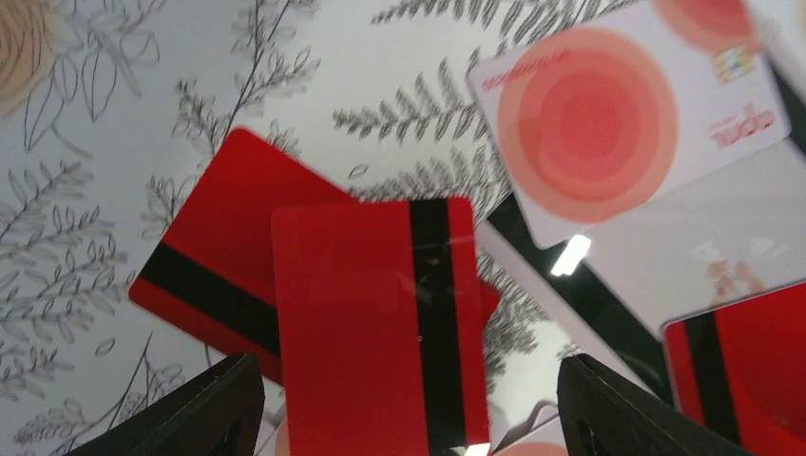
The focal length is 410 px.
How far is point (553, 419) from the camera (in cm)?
11.8
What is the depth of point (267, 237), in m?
0.11
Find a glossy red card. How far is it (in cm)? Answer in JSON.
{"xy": [202, 285], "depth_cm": 10.7}
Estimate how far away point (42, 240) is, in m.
0.10
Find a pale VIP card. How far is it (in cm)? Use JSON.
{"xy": [633, 102], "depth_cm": 11.7}
